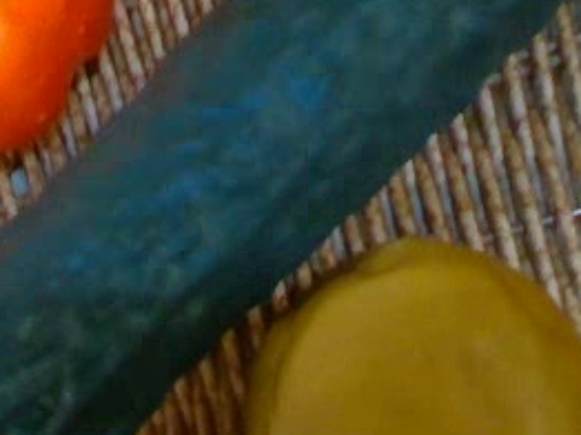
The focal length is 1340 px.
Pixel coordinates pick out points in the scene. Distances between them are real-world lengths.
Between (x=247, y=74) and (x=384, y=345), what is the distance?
4.5 centimetres

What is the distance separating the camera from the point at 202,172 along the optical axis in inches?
7.44

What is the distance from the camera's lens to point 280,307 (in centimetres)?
23.4

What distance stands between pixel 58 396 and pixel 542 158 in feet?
0.340

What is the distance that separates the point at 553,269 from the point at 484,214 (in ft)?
0.049

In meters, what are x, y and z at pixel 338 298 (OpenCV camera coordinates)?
(0.007, 0.011, 0.186)

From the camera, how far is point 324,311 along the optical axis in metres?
0.186

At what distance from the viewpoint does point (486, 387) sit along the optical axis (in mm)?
179

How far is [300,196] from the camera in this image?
0.637 ft

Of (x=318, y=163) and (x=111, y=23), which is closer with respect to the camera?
(x=318, y=163)

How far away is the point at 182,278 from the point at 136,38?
0.083 meters

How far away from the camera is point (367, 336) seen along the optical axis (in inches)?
7.15

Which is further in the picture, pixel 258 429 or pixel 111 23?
pixel 111 23

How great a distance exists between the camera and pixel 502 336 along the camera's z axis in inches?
7.14

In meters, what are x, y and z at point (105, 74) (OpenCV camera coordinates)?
(-0.035, -0.027, 0.252)

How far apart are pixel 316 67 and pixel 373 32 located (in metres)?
0.010

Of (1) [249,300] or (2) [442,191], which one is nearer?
(1) [249,300]

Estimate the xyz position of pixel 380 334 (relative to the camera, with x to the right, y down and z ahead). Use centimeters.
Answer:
(1.2, 1.6, 18.2)

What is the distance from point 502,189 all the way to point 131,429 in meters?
0.087

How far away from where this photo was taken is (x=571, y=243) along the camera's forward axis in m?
0.234

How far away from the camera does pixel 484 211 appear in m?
0.238
